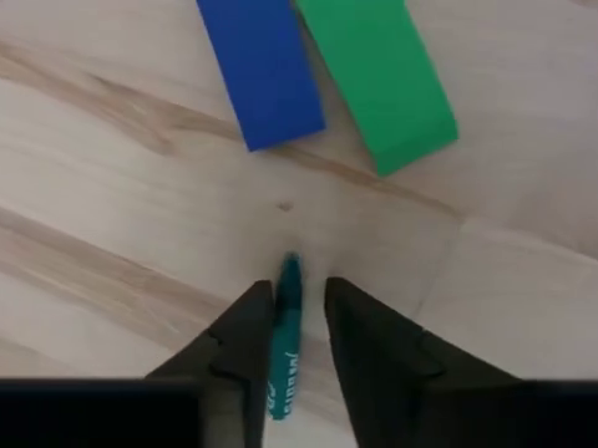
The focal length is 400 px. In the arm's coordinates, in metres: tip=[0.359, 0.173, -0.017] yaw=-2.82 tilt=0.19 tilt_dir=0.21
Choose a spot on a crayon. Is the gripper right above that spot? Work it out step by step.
Crayon: at (287, 336)
Spot straight below the gripper: (298, 294)
Gap right in the image: about -0.001 m
Gap up in the image: about -0.006 m
Image right, in the arm's axes = (cos(yaw), sin(yaw)) = (cos(-2.82), sin(-2.82)) = (-0.949, -0.316)
Image up, in the arm's axes = (-sin(yaw), cos(yaw)) = (0.316, -0.949)
Move = gap right * image right + gap up * image up = -0.001 * (-0.949, -0.316) + (-0.006) * (0.316, -0.949) = (-0.001, 0.006) m
New position = tip + move = (0.359, 0.173) + (-0.001, 0.006) = (0.358, 0.179) m
Length of the move = sqrt((-0.001)^2 + 0.006^2) = 0.006 m
Lined up (within 0.02 m)? 0.006 < 0.02, so yes
